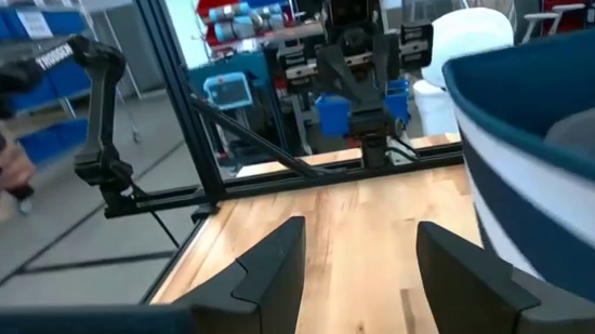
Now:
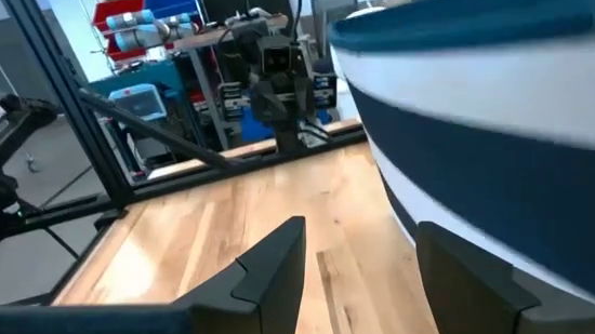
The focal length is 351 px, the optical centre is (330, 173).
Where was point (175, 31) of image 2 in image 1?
[267, 22]
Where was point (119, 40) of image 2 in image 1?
[218, 31]
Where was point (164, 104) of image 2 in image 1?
[251, 92]
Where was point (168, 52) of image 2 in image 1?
[259, 42]
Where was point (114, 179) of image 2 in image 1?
[209, 175]
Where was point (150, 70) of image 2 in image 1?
[242, 60]
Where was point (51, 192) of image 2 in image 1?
[148, 163]
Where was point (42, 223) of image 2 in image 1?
[150, 208]
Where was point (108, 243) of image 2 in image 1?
[203, 239]
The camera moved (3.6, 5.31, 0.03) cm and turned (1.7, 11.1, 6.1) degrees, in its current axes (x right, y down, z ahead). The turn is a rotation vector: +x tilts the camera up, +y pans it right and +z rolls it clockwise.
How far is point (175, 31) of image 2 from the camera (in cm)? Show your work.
Match in image 1: (267, 22)
Lens distortion: small
Corrected for the turn = (267, 22) rotated by (-1.7, -11.1, -6.1) degrees = (178, 37)
Disparity in y = 37 - 31 = 6 px, too small to triangulate
Estimated depth ≈ 266.6 cm
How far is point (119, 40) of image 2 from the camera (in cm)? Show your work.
Match in image 1: (218, 31)
Lens distortion: small
Corrected for the turn = (218, 31) rotated by (-1.7, -11.1, -6.1) degrees = (123, 48)
Disparity in y = 48 - 40 = 8 px, too small to triangulate
Estimated depth ≈ 243.6 cm
